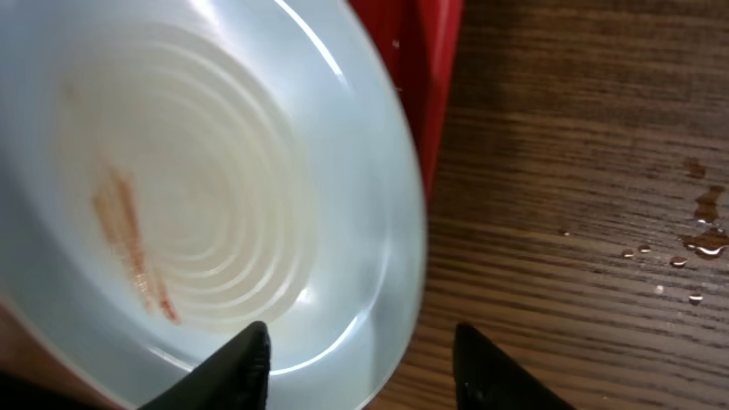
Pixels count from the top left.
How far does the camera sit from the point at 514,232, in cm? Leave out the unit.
11.1

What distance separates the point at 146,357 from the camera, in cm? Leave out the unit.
17.8

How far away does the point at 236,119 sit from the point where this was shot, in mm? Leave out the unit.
115

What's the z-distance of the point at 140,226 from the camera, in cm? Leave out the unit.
15.4

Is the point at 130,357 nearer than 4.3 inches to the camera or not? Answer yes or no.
no

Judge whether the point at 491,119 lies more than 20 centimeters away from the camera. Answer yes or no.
no

